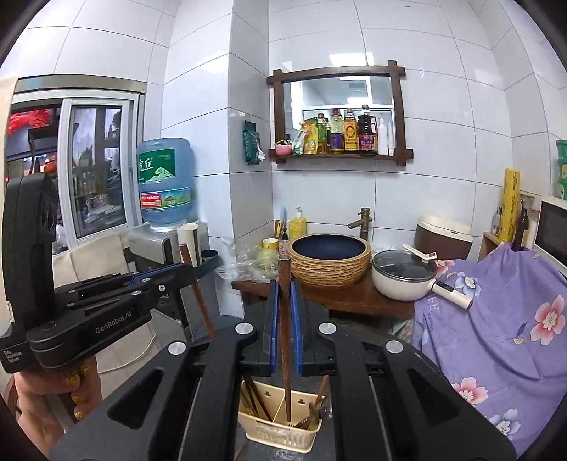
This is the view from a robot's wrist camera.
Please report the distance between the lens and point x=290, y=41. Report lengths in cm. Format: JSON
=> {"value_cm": 98.2}
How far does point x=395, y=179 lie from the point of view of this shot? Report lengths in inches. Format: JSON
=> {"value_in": 39.7}
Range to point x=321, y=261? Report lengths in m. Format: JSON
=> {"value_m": 0.812}
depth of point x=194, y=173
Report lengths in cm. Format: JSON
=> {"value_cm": 98.4}
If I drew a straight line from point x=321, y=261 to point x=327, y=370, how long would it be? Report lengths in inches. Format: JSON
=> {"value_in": 30.2}
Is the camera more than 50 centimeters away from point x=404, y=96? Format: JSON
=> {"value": true}
